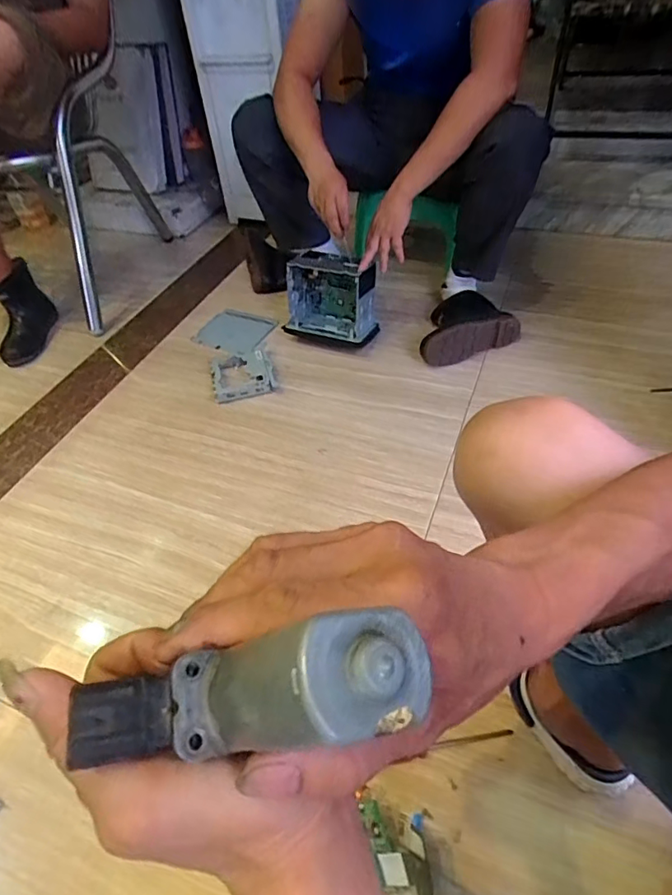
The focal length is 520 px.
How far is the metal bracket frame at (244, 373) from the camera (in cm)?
115.0
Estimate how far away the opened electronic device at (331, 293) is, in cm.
117.7
